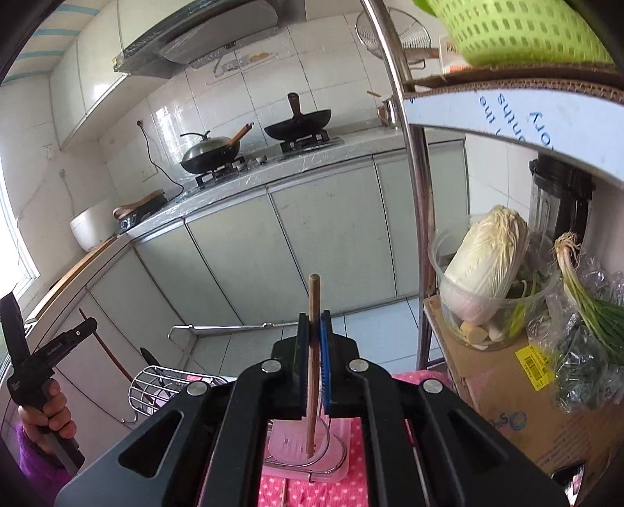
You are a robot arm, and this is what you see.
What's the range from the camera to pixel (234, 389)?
67mm.
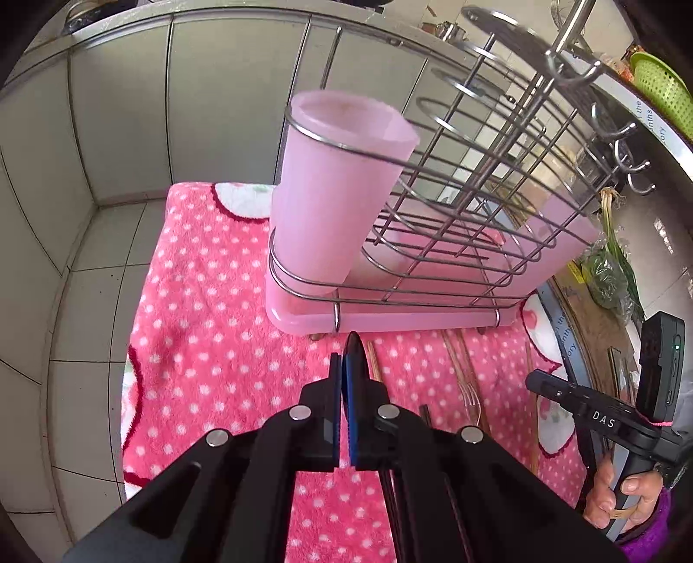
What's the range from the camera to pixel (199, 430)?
150mm.
